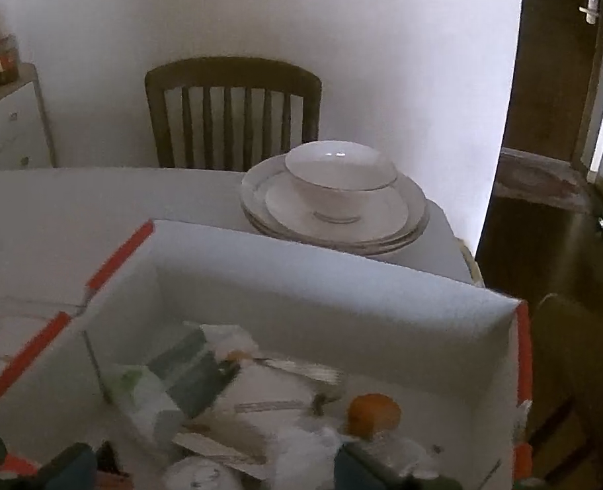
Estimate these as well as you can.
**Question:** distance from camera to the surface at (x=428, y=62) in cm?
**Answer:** 114.8

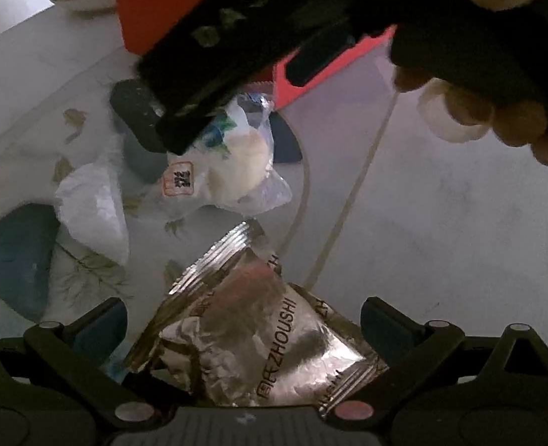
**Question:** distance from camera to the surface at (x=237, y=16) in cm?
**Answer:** 8.4

